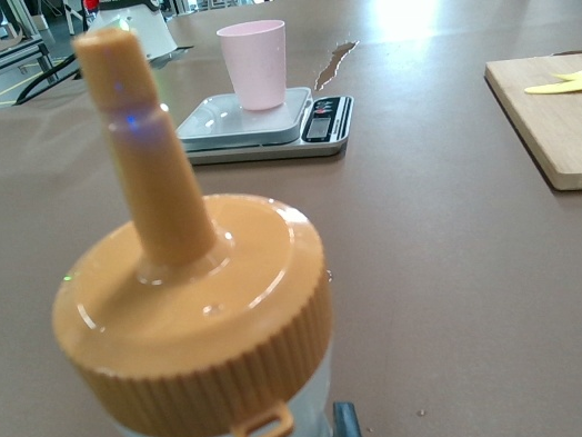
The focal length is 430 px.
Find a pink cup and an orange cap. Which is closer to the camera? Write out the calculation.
Pink cup: pixel (253, 47), depth ≈ 45.0 cm
Orange cap: pixel (193, 333), depth ≈ 7.1 cm
Compare the depths: 7.1 < 45.0
Answer: orange cap
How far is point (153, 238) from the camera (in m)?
0.077
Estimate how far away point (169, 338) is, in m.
0.071
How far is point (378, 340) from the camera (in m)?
0.264
